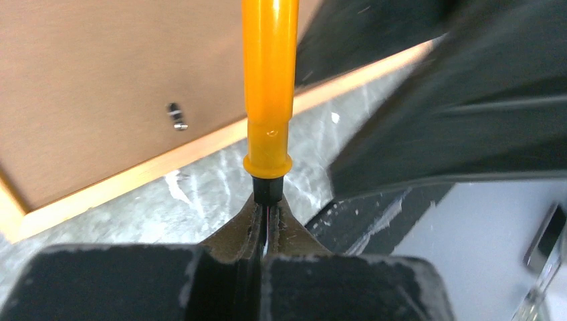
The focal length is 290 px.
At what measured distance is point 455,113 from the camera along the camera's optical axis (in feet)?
0.217

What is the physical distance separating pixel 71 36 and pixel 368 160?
21.8 cm

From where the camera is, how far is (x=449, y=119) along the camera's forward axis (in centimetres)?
6.7

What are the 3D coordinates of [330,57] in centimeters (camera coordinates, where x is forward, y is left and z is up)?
(12.9, -2.2, 4.7)

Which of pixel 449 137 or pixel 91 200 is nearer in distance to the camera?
pixel 449 137

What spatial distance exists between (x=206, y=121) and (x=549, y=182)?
69.7 cm

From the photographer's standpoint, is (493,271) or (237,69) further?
(493,271)

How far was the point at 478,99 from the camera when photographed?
0.064 meters

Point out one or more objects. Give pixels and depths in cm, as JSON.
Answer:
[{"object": "orange-handled screwdriver", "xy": [269, 80], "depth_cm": 8.5}]

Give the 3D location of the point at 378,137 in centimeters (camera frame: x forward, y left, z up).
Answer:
(7.0, -2.3, 0.6)

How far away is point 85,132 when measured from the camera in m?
0.201

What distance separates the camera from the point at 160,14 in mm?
214

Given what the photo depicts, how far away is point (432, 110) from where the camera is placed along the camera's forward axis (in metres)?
0.065

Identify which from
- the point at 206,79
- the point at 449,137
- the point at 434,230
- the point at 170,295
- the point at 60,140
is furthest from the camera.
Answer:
the point at 434,230

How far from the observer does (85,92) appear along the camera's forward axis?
0.199 meters

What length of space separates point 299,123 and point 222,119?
8.3cm

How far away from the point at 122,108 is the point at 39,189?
0.076m

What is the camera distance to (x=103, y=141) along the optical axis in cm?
20.7
